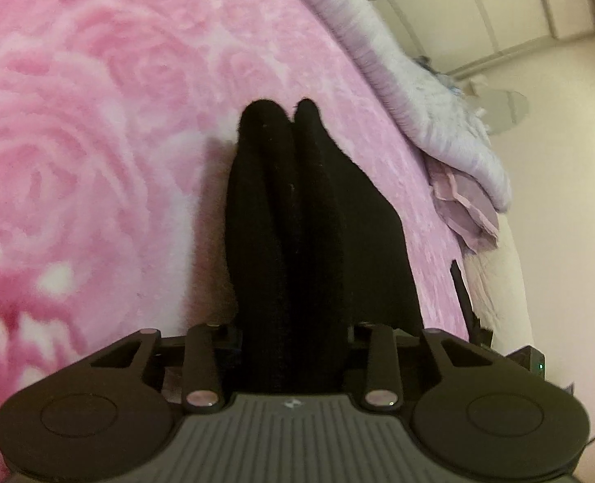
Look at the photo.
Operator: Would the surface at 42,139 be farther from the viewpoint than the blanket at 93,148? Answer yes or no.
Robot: no
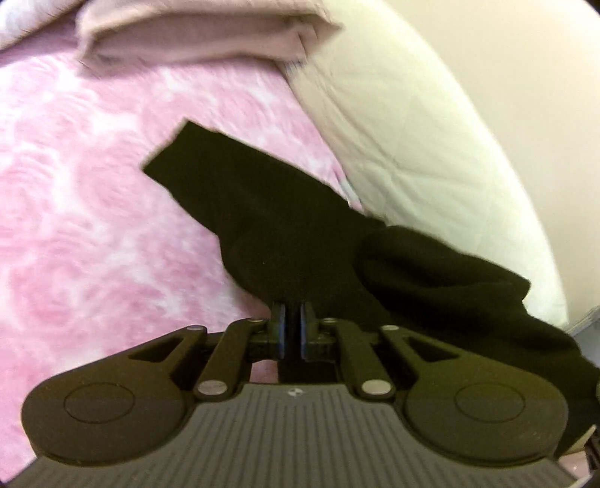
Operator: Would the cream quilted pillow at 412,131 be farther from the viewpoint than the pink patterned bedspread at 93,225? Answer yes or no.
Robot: yes
